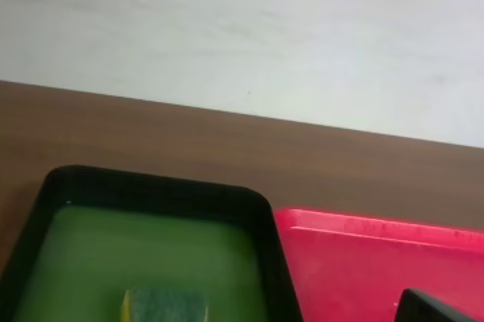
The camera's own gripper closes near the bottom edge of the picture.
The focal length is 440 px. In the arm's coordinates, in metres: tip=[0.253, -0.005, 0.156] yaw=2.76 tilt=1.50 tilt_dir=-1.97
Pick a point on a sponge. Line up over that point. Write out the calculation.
Sponge: pixel (163, 314)
Where the gripper would land: below the picture
Offset right in the picture ≈ 0.011 m
Offset up in the picture ≈ 0.121 m
Picture right, in the arm's axes = (cos(yaw), sin(yaw)) = (cos(2.76), sin(2.76)) = (-0.928, 0.372)
Picture up, in the arm's axes = (-sin(yaw), cos(yaw)) = (-0.372, -0.928)
Move = offset right × picture right + offset up × picture up = 0.011 × (-0.928, 0.372) + 0.121 × (-0.372, -0.928) = (-0.055, -0.108) m
Target = tip + move = (0.253, -0.005) + (-0.055, -0.108) = (0.198, -0.113) m
Length of the move = √((-0.055)² + (-0.108)²) = 0.121 m
Lined up to begin with (within 0.02 m)? 0.121 ≥ 0.02, so no
